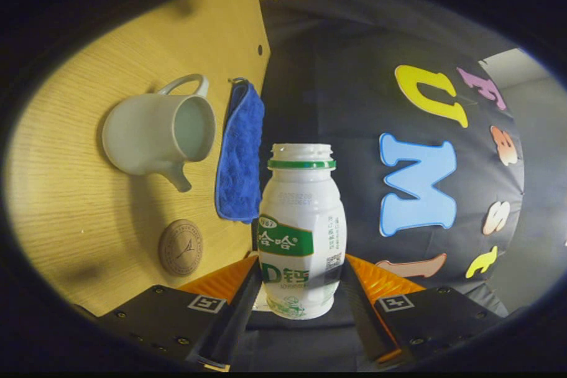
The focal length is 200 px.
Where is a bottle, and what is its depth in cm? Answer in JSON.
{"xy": [300, 232], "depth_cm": 10.6}
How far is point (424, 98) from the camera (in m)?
0.531
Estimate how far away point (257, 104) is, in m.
0.418
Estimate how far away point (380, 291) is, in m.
0.087
